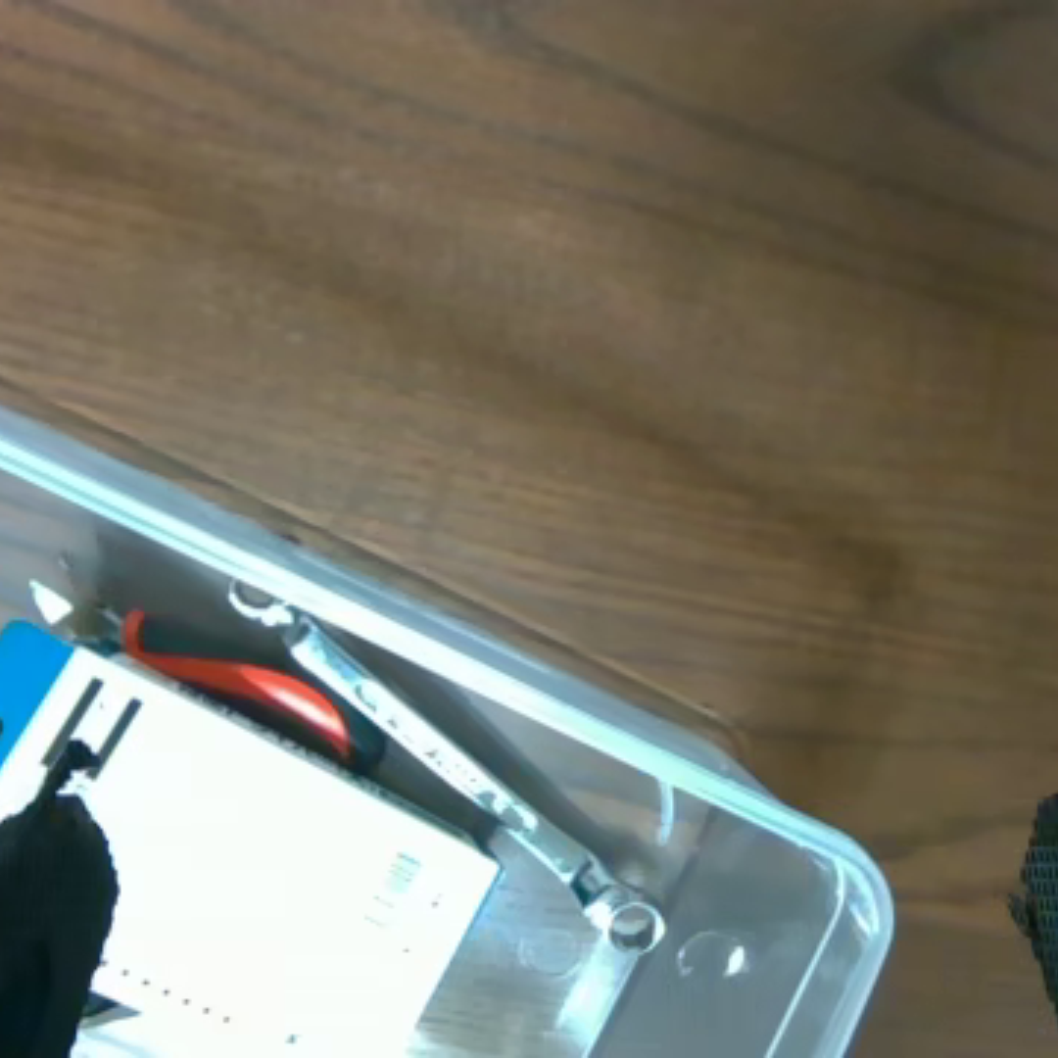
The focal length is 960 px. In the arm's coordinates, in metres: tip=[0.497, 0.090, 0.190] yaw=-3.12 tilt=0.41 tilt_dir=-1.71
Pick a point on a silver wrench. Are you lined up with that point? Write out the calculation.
Silver wrench: at (630, 921)
Where the gripper would land: (526, 686)
Gap right in the image: about 0.037 m
Gap up in the image: about -0.095 m
Image right, in the arm's axes = (cos(yaw), sin(yaw)) = (cos(-3.12), sin(-3.12)) = (-1.000, -0.022)
Image up, in the arm's axes = (-sin(yaw), cos(yaw)) = (0.022, -1.000)
Move = gap right * image right + gap up * image up = 0.037 * (-1.000, -0.022) + (-0.095) * (0.022, -1.000) = (-0.039, 0.094) m
Target = tip + move = (0.497, 0.090) + (-0.039, 0.094) = (0.458, 0.184) m
Distance to move = sqrt((-0.039)^2 + 0.094^2) = 0.102 m
Lined up (within 0.02 m)? 0.102 >= 0.02, so no
